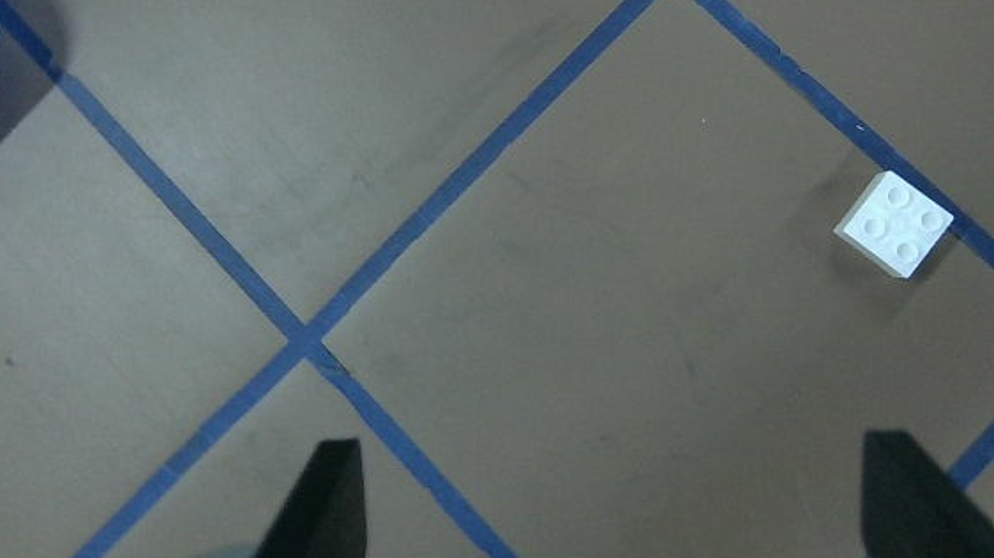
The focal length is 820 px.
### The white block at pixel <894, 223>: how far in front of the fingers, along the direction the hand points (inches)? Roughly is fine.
7 in

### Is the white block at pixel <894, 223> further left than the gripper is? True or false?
false

